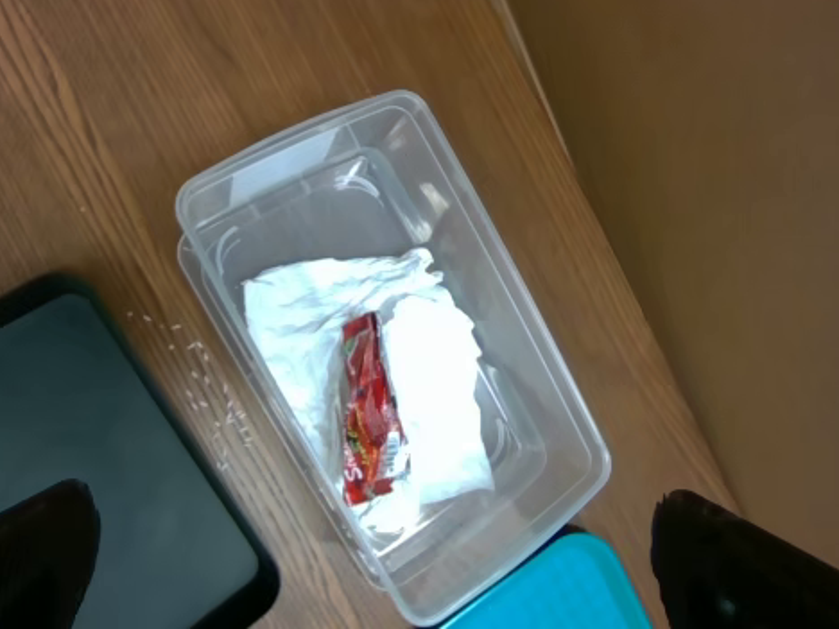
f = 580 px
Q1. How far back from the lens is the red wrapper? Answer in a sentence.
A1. The depth of the red wrapper is 16.3 in.

